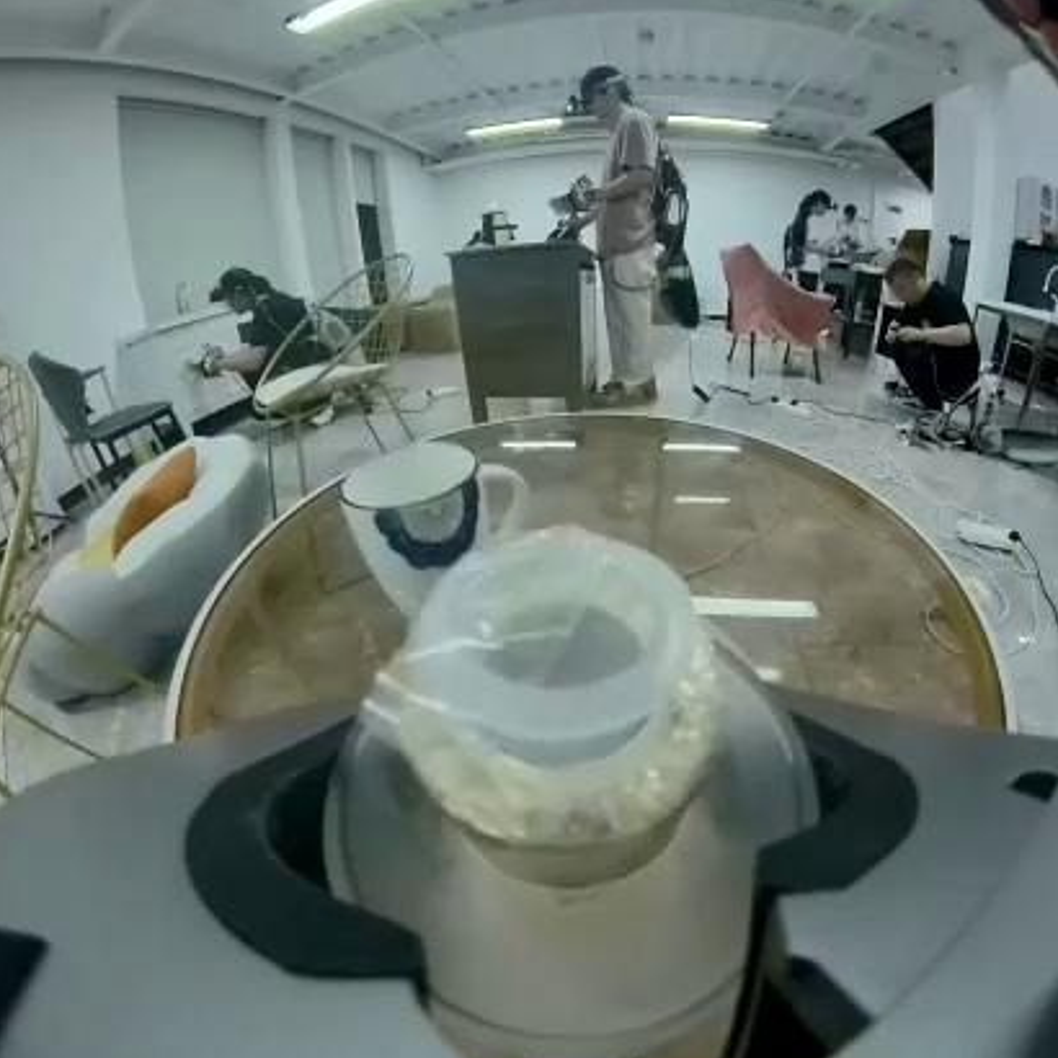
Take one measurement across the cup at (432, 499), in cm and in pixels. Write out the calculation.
Physical size ≈ 8.0 cm
Edges: (365, 558), (478, 460)
Size in the image = √((478 − 365)² + (558 − 460)²) = 150 px
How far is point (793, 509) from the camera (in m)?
0.411
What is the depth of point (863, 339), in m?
3.284
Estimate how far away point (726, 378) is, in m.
2.469
